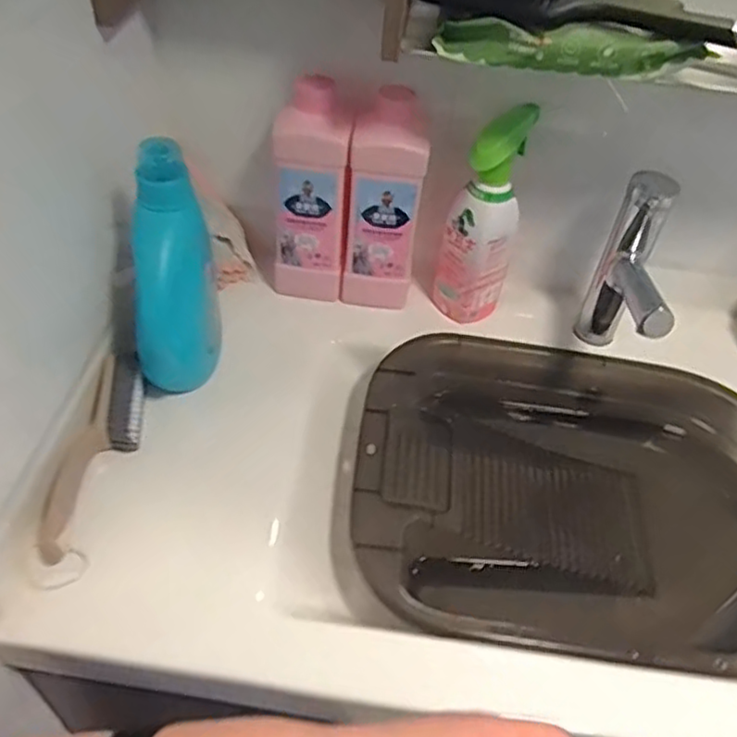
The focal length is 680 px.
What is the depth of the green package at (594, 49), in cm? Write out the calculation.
Edge pixels: (434, 36), (719, 60)
True size ~ 22.3 cm
Size in the image = sqrt((719 - 434)**2 + (60 - 36)**2) = 286 px
Distance from the camera = focal length * true size / size in the image = 680 * 22.3 / 286 = 53.0 cm
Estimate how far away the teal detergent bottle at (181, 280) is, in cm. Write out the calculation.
Edge pixels: (169, 138), (181, 393)
True size ~ 23.2 cm
Size in the image = sqrt((181 - 169)**2 + (393 - 138)**2) = 255 px
Distance from the camera = focal length * true size / size in the image = 680 * 23.2 / 255 = 61.9 cm
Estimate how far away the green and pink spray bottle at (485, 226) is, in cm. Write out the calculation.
Edge pixels: (516, 105), (460, 323)
True size ~ 24.0 cm
Size in the image = sqrt((516 - 460)**2 + (323 - 105)**2) = 225 px
Distance from the camera = focal length * true size / size in the image = 680 * 24.0 / 225 = 72.5 cm
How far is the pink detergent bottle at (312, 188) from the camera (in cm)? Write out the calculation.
Edge pixels: (315, 74), (299, 297)
True size ~ 23.7 cm
Size in the image = sqrt((315 - 299)**2 + (297 - 74)**2) = 224 px
Distance from the camera = focal length * true size / size in the image = 680 * 23.7 / 224 = 71.9 cm
